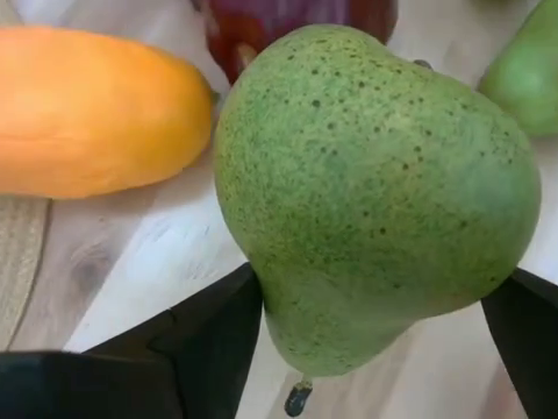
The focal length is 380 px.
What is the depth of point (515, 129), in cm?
7.2
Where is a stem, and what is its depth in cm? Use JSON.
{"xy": [297, 397], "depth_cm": 16.2}
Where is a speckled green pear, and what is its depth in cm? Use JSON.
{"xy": [377, 185], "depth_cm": 6.4}
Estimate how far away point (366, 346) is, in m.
0.10
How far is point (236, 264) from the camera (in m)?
0.17
